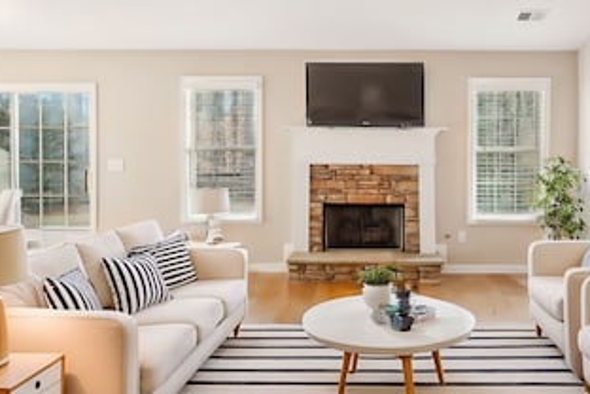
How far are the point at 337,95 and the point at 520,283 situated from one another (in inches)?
105

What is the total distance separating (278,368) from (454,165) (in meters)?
3.46

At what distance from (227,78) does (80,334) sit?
4.37 m

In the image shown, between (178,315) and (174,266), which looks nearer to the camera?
(178,315)

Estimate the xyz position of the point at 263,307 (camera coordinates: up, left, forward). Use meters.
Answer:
(-0.93, 0.25, 5.62)

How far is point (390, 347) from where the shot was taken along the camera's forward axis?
3197mm

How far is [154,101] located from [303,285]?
2.54 meters

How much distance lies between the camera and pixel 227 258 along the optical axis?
4.76 m

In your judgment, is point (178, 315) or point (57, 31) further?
point (57, 31)

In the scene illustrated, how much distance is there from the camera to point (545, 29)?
5.86 m

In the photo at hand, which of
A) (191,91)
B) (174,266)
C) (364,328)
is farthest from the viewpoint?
(191,91)

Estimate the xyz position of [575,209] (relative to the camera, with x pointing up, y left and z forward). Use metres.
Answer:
(-0.12, -2.79, 6.12)

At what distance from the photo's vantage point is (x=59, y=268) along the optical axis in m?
3.51

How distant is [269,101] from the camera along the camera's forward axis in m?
6.84

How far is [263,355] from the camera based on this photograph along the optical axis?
14.2 feet

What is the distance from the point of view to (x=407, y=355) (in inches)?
127

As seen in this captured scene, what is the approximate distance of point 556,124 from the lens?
6.55 metres

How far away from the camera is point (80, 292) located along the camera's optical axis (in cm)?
335

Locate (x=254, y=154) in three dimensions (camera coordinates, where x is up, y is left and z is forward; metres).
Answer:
(0.47, 0.42, 6.98)

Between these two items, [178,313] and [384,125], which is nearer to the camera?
[178,313]

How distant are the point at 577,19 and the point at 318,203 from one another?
3157 millimetres

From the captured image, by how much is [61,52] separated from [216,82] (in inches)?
67.3

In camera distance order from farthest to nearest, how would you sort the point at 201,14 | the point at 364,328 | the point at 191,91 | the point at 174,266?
the point at 191,91 > the point at 201,14 > the point at 174,266 > the point at 364,328
